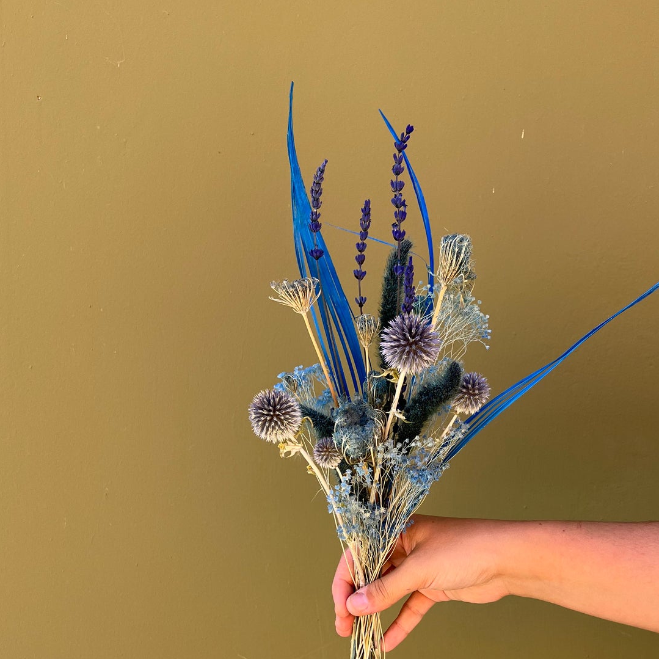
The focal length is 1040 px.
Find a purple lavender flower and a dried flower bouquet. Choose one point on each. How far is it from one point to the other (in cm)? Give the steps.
Purple lavender flower: at (399, 192), depth ≈ 70.1 cm
Dried flower bouquet: at (386, 388), depth ≈ 74.5 cm
Gap in the image plane ≈ 13.2 cm
Depth gap = 74.5 − 70.1 = 4.4 cm
Straight-line distance = √(gap in the image plane² + depth gap²) = √(13.2² + 4.4²) = 13.9 cm
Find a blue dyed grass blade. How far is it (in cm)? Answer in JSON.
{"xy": [554, 364], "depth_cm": 74.5}
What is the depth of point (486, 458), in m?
0.961
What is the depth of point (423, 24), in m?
0.933
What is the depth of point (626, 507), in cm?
96.3
